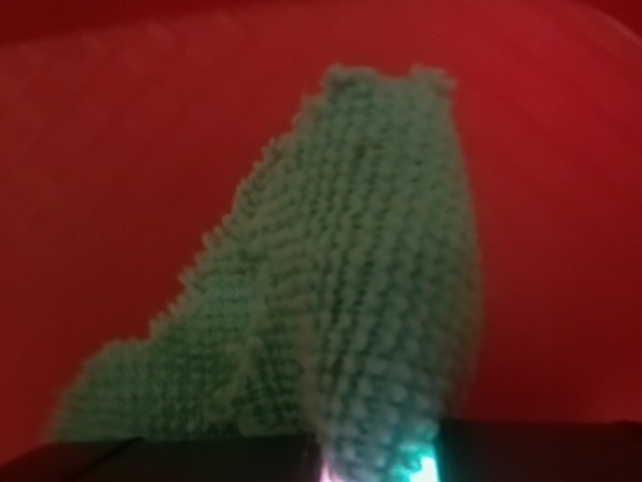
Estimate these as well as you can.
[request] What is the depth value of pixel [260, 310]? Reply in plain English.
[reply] Looking through the camera, pixel [260, 310] is about 0.080 m away.
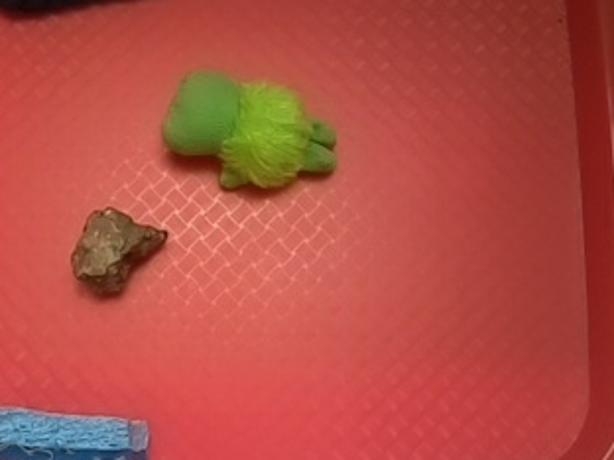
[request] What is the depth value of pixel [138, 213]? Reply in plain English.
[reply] Looking through the camera, pixel [138, 213] is about 0.295 m away.
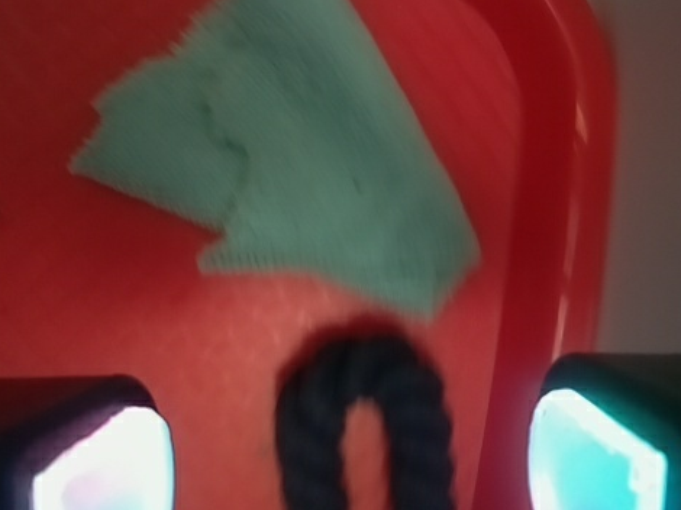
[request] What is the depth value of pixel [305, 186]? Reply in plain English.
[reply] Looking through the camera, pixel [305, 186] is about 0.126 m away.
